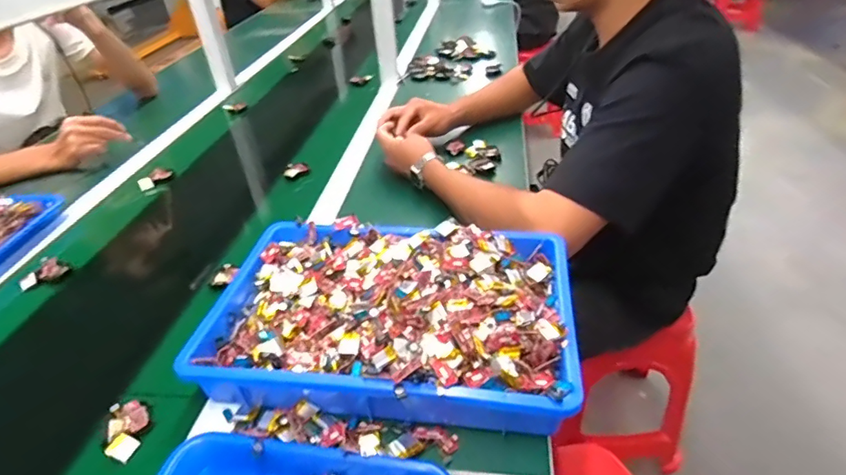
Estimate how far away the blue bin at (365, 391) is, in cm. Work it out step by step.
Edge pixels: (176, 355), (582, 396)
Real size: about 43.7 cm
Size in pixels = sqrt((582 - 176)^2 + (396 - 355)^2) = 408 px
Focal length: about 500 px
Depth = focal length * real size / size in pixels = 500 * 43.7 / 408 = 53.6 cm
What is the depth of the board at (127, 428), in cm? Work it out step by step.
Edge pixels: (133, 399), (122, 464)
Real size: about 6.3 cm
Size in pixels = sqrt((133 - 122)^2 + (464 - 399)^2) = 66 px
Depth = focal length * real size / size in pixels = 500 * 6.3 / 66 = 47.7 cm
